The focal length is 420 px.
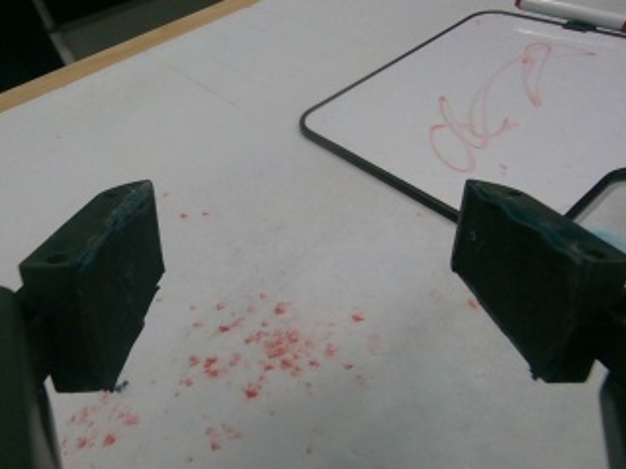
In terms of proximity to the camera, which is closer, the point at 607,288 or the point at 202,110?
the point at 607,288

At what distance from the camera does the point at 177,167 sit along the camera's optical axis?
25.2 centimetres

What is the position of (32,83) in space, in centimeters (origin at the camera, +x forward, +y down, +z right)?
(40.5, -15.3, -28.4)

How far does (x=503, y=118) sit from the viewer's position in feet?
0.802

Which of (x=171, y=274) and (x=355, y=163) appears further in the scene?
(x=355, y=163)

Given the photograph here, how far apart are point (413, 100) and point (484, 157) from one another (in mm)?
67

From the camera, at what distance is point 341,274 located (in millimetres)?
186

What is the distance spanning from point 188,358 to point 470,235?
0.116m

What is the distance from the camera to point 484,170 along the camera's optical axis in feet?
0.713

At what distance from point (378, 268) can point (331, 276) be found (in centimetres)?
2.1

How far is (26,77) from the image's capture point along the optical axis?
1.388 meters

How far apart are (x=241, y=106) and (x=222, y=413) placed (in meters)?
0.211

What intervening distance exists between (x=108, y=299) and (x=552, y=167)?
0.212 m

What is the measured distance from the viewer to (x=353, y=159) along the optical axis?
0.236 meters

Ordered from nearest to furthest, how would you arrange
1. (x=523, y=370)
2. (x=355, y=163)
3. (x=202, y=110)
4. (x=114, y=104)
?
1. (x=523, y=370)
2. (x=355, y=163)
3. (x=202, y=110)
4. (x=114, y=104)

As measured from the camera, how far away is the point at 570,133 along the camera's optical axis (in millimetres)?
229

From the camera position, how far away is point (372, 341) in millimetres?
164

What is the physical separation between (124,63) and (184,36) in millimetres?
66

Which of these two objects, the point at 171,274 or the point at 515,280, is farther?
the point at 171,274

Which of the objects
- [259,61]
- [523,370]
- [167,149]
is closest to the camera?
[523,370]

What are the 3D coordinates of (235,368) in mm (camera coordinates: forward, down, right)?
(160, 51, -30)

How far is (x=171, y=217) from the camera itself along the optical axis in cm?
22.1

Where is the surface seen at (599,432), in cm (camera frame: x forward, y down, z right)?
(13.7, 6.2, 8.8)
